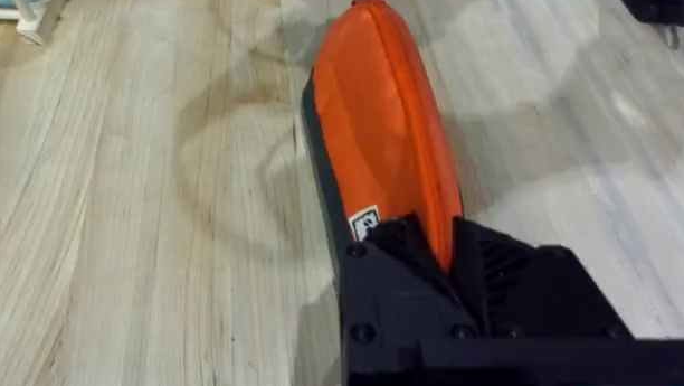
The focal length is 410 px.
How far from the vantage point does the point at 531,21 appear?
421mm

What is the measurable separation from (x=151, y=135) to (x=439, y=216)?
0.219 m

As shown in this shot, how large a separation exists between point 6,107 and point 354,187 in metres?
0.264

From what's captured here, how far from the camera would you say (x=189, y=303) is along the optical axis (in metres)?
0.238

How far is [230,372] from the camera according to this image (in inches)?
8.76

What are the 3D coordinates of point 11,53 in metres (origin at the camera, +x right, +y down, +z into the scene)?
(-0.257, -0.109, 0.313)

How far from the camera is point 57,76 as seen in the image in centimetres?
30.7

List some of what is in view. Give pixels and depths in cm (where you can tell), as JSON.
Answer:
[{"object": "small white tag", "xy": [364, 224]}, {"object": "orange pouch", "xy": [388, 123], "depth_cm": 20.5}, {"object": "pale planks", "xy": [126, 214], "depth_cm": 26.0}]

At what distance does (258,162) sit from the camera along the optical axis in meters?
0.293

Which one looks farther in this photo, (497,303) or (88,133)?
(88,133)

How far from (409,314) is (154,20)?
344 millimetres

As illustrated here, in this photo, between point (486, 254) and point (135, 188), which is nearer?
point (486, 254)

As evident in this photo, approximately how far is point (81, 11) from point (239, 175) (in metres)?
0.216

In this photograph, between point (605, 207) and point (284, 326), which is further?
point (605, 207)

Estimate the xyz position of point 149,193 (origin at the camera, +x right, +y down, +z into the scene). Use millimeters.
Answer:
(-129, 0, 269)

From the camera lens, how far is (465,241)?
0.168 metres

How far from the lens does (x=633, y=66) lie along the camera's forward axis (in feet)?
1.334

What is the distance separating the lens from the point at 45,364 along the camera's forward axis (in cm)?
21.2
